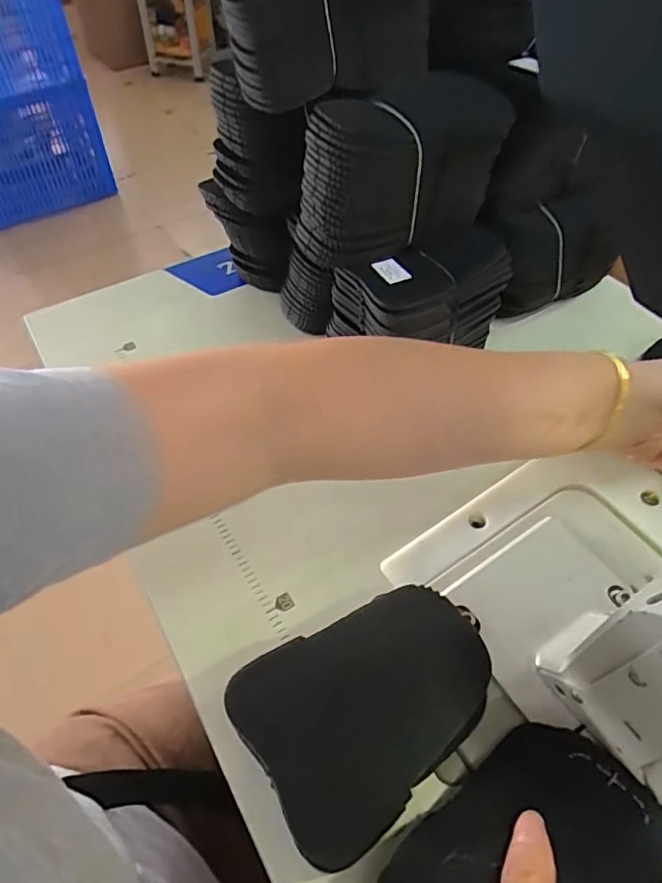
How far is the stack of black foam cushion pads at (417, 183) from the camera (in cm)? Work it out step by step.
Edge pixels: (305, 132), (510, 130)
Real span ~ 15.2 cm
Span in pixels = sqrt((510 - 305)**2 + (132 - 130)**2) = 205 px
Focal length ~ 550 px
Distance = focal length * real span / span in pixels = 550 * 15.2 / 205 = 40.8 cm
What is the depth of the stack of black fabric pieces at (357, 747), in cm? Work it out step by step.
Edge pixels: (266, 776), (489, 658)
Real span ~ 13.6 cm
Span in pixels = sqrt((489 - 266)**2 + (776 - 658)**2) = 252 px
Distance = focal length * real span / span in pixels = 550 * 13.6 / 252 = 29.7 cm
